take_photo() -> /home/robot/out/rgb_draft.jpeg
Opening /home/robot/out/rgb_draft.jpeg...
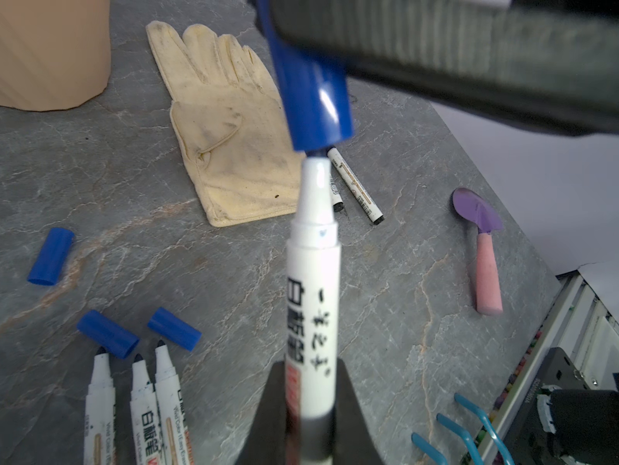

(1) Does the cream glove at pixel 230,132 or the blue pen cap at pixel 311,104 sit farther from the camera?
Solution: From the camera's viewpoint, the farther of the cream glove at pixel 230,132 and the blue pen cap at pixel 311,104 is the cream glove.
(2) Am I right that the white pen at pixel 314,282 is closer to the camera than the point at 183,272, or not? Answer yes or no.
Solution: Yes
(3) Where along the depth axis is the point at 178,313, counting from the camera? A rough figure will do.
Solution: In this image, the depth of the point at 178,313 is roughly 190 millimetres.
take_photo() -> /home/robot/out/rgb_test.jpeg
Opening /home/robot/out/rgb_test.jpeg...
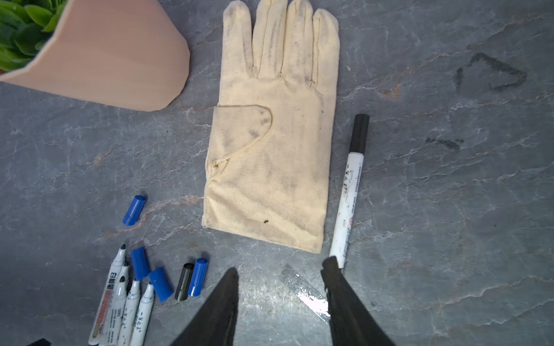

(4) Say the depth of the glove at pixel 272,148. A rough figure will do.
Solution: The glove at pixel 272,148 appears at a camera distance of 208 millimetres.
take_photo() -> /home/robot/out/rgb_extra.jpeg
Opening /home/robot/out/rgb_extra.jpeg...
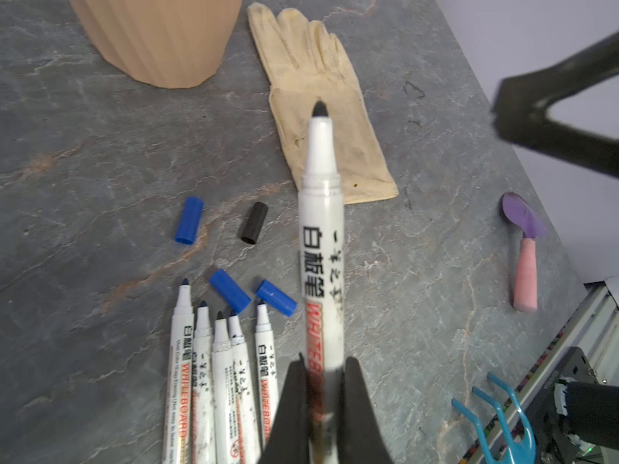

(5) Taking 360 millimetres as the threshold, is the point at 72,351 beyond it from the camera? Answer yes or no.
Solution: No
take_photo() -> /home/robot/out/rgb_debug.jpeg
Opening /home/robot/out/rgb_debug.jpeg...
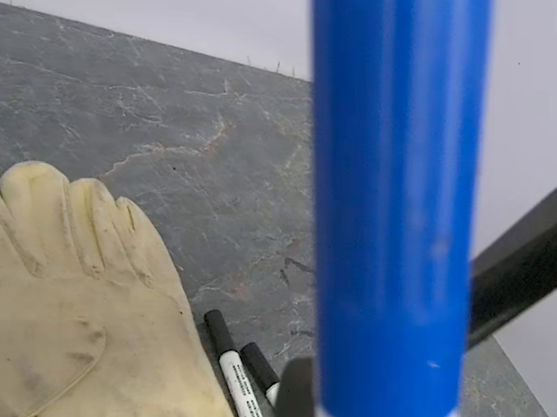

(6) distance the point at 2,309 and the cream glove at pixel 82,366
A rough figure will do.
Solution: Measured in 3D, the distance from the point at 2,309 to the cream glove at pixel 82,366 is 51 millimetres.
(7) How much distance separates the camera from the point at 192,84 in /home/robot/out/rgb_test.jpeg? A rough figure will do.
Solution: Looking through the camera, the point at 192,84 in /home/robot/out/rgb_test.jpeg is about 246 millimetres away.
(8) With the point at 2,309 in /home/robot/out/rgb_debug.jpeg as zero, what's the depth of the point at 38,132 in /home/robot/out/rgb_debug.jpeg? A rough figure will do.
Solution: The distance from the camera to the point at 38,132 in /home/robot/out/rgb_debug.jpeg exceeds that to the point at 2,309 in /home/robot/out/rgb_debug.jpeg by 127 millimetres.
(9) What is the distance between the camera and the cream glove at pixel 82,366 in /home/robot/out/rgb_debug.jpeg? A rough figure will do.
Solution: Seen from the camera, the cream glove at pixel 82,366 in /home/robot/out/rgb_debug.jpeg lies at a depth of 324 millimetres.
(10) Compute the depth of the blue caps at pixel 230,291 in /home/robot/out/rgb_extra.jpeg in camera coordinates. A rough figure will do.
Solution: Relative to the camera, the blue caps at pixel 230,291 in /home/robot/out/rgb_extra.jpeg sits at a depth of 204 millimetres.
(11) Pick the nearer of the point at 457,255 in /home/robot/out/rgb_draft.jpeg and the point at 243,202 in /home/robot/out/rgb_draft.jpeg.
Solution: Comparing how far the point at 457,255 in /home/robot/out/rgb_draft.jpeg and the point at 243,202 in /home/robot/out/rgb_draft.jpeg are from the camera, the nearer is the point at 243,202 in /home/robot/out/rgb_draft.jpeg.
